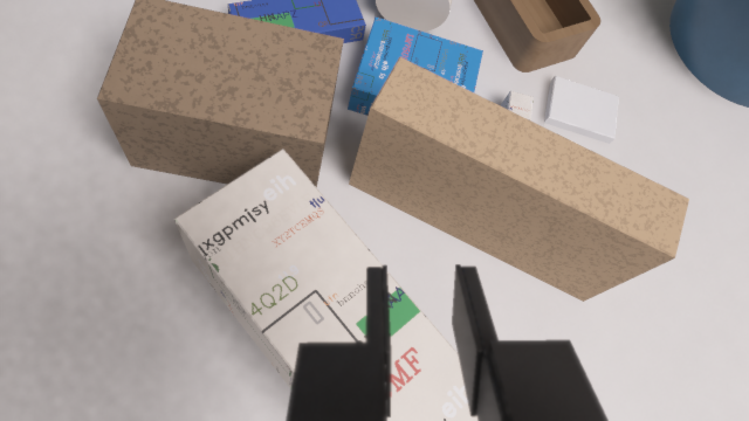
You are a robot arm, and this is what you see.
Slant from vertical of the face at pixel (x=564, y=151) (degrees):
90
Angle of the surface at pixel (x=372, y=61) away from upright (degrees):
90
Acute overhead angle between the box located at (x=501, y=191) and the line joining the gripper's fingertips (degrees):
26
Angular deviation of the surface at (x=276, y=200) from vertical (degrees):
90
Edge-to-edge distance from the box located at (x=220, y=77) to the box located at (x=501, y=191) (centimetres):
1.9
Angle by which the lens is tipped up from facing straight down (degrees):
24
